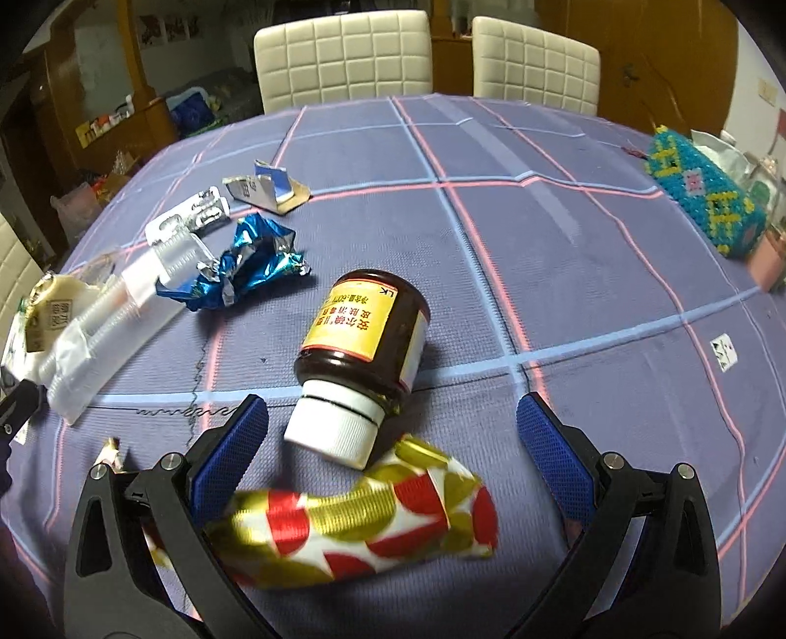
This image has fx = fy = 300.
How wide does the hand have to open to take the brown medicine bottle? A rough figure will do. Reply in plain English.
40 mm
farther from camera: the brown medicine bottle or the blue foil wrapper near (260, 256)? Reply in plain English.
It would be the blue foil wrapper.
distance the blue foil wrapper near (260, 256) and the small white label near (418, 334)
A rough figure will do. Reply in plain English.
About 104 mm apart.
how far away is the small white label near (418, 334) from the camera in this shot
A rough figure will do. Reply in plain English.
The small white label near (418, 334) sits about 112 mm away.
